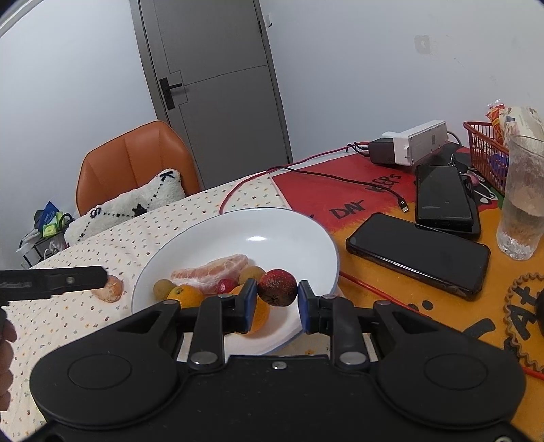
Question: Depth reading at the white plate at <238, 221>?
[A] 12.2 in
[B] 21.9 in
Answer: A

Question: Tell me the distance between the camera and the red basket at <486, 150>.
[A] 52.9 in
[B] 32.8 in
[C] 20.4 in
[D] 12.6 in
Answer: D

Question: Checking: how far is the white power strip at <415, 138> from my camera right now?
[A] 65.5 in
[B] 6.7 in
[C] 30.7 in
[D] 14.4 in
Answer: D

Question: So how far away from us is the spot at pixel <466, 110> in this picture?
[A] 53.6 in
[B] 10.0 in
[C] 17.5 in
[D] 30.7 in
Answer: C

